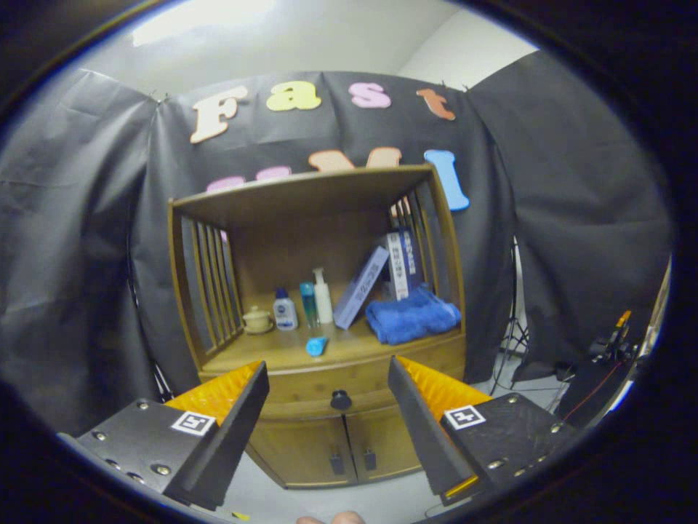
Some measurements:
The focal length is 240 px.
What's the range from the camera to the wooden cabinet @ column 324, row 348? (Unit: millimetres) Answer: 469 mm
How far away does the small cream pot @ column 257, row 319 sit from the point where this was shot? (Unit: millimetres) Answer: 625 mm
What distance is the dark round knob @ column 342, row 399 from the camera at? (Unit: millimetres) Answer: 375 mm
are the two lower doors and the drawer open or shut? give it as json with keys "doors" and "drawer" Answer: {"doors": "shut", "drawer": "shut"}
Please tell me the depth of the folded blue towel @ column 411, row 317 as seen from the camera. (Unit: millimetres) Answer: 442 mm
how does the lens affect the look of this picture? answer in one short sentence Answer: it's a wide fisheye view with curved distortion and dark rounded corners.
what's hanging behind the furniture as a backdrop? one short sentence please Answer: black sheeting hangs behind it, with colorful letters stuck on.
